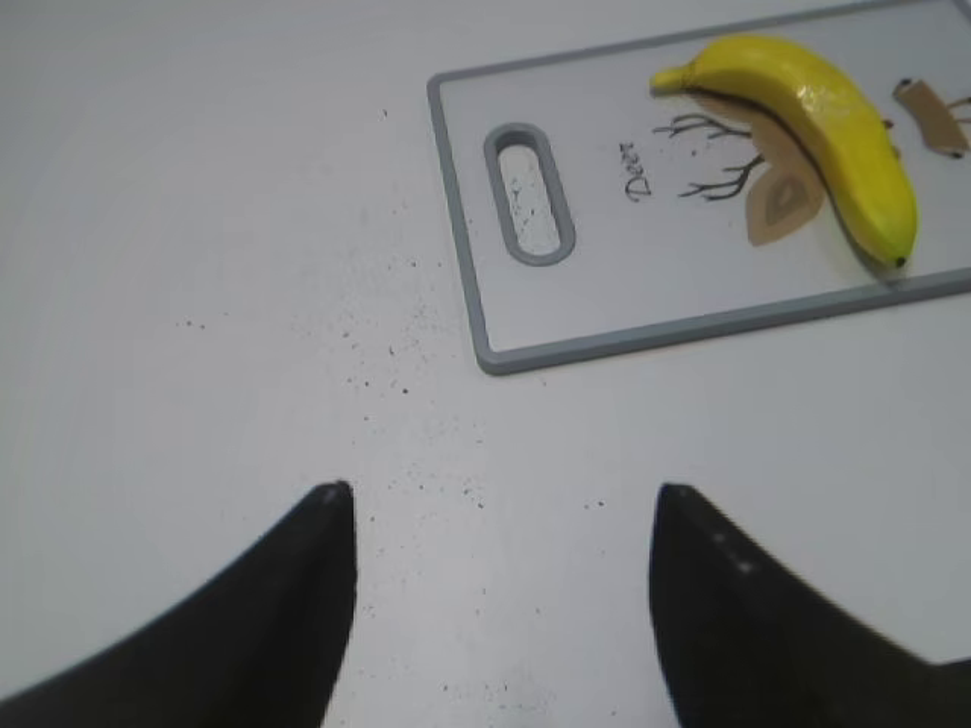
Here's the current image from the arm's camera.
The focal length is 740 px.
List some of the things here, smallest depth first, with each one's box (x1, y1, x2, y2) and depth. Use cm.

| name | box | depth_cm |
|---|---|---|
| yellow banana | [651, 35, 918, 267] | 38.3 |
| white cutting board | [429, 0, 971, 373] | 40.9 |

